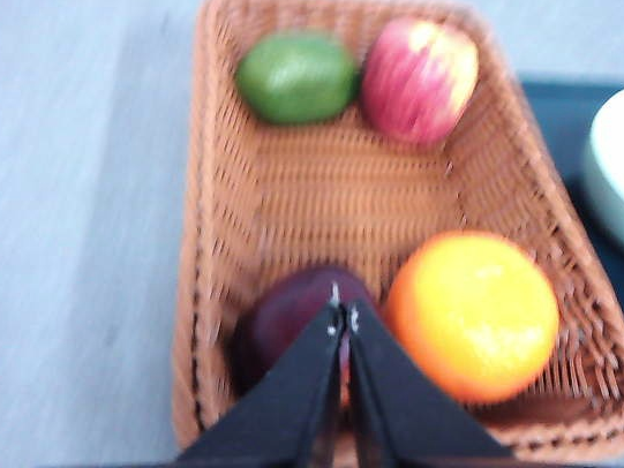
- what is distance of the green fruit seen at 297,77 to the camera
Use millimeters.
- About 314 mm.
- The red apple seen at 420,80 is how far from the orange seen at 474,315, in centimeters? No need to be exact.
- 15 cm or so.
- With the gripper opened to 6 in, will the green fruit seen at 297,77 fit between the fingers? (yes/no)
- Yes
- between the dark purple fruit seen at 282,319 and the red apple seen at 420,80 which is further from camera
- It's the red apple.
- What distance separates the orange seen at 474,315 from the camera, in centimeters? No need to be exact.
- 22 cm from the camera.
